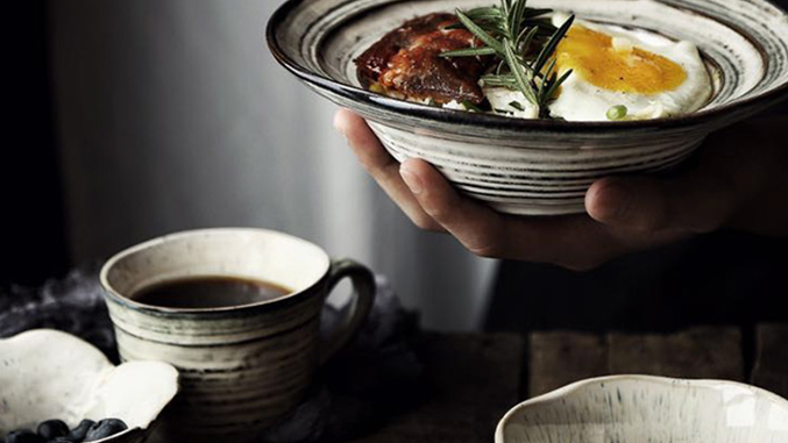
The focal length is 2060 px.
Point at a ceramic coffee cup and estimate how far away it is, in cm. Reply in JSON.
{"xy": [233, 337], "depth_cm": 82.3}
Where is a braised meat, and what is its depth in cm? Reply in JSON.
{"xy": [424, 62], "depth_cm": 80.2}
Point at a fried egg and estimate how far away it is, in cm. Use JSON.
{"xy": [626, 74], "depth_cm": 81.1}
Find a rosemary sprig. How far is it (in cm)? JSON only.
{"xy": [517, 43], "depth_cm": 81.0}
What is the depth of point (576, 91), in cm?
79.8
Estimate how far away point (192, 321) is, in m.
0.82
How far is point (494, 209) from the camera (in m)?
0.80
